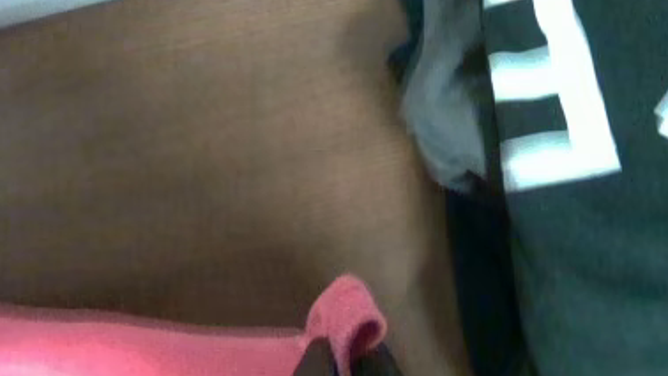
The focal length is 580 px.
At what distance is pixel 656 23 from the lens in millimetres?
206

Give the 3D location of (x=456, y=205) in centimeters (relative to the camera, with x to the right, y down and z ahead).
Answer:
(5.6, 0.8, 25.9)

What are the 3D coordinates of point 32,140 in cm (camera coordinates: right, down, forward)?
(-15.9, -2.5, 30.4)

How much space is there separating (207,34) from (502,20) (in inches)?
6.17

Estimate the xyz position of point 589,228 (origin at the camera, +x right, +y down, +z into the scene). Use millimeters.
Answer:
(91, 14, 202)

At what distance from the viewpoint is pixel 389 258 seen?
279 millimetres

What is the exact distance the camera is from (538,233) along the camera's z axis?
20.6cm

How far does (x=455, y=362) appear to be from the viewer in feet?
0.893

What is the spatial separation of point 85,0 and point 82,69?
0.123 ft

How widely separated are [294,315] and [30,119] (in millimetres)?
174

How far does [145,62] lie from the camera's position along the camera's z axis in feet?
0.987

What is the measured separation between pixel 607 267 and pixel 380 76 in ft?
0.462

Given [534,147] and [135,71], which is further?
[135,71]

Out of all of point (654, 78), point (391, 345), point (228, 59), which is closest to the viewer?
point (654, 78)

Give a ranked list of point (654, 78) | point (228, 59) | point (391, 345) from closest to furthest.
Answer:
point (654, 78) → point (391, 345) → point (228, 59)

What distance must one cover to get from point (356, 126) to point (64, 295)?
0.171 meters

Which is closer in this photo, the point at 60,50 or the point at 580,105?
the point at 580,105

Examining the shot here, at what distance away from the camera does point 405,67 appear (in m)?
0.268

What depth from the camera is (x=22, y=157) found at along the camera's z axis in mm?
304

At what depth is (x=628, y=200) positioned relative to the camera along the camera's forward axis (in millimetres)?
201

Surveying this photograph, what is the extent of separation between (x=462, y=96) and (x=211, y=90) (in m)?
0.135

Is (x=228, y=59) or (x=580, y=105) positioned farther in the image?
(x=228, y=59)

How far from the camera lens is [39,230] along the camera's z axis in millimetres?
300
